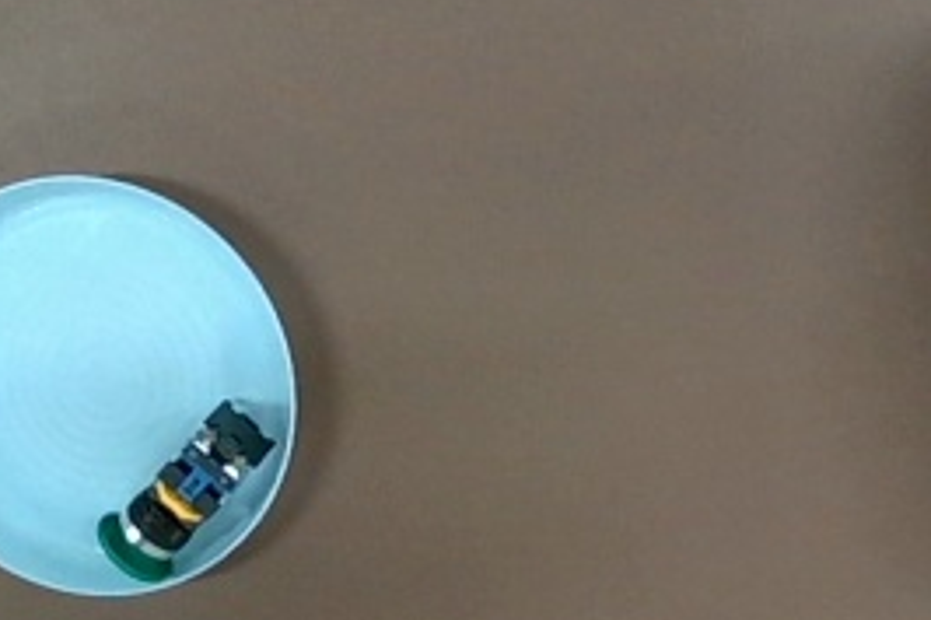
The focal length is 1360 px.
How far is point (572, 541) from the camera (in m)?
0.586
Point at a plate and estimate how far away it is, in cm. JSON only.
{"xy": [71, 327], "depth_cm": 59.2}
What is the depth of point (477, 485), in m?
0.586
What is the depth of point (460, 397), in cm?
58.0
